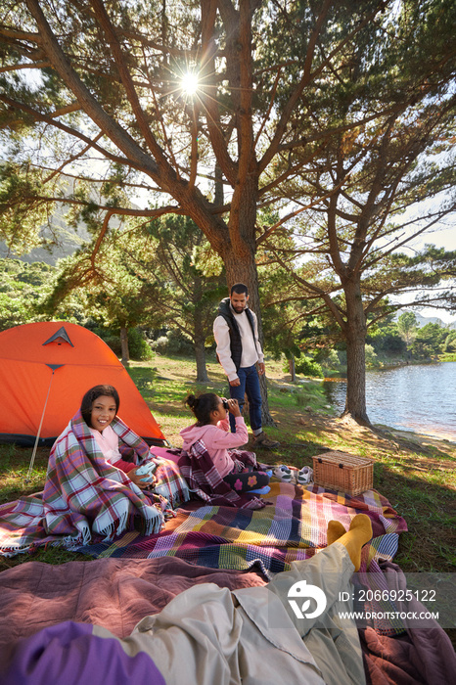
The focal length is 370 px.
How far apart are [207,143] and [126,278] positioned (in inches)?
126

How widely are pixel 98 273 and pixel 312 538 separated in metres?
5.55

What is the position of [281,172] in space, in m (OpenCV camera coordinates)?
(0.93, -2.95, 6.46)

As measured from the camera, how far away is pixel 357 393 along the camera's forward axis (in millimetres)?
7789

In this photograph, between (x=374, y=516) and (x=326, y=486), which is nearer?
(x=374, y=516)

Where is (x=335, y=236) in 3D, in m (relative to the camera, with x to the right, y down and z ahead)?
(2.02, -2.00, 7.03)

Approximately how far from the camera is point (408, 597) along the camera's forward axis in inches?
63.7

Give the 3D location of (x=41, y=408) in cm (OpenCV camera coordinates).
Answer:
(-196, 69, 392)

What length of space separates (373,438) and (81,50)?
23.1 feet

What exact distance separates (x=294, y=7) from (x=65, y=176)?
3.82m

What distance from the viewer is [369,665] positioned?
4.21 feet

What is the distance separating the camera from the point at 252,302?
15.5 feet

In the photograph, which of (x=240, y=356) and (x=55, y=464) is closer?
(x=55, y=464)

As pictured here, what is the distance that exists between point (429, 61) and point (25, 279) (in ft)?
99.7

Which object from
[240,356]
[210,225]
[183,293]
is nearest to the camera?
[240,356]

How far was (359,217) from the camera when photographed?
7.17m

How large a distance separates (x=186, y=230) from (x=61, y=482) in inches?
370

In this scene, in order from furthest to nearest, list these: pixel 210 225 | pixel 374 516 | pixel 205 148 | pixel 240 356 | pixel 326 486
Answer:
pixel 205 148, pixel 210 225, pixel 240 356, pixel 326 486, pixel 374 516

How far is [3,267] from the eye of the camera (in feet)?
85.5

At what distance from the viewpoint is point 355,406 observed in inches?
306

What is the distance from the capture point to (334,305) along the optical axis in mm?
7707

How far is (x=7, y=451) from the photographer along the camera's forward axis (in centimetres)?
385

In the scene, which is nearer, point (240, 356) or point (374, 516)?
point (374, 516)
